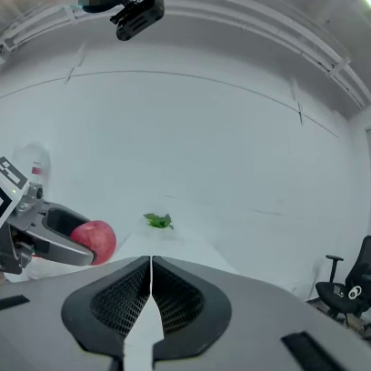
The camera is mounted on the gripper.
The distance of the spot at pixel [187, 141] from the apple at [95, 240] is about 944 mm.
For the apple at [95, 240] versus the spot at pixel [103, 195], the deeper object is the spot at pixel [103, 195].
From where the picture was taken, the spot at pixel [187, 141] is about 998 mm away.
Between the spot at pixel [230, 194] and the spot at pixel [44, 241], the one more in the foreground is the spot at pixel [44, 241].
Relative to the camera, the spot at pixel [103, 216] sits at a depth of 893 mm.
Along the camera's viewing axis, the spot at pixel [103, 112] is 908 mm out.
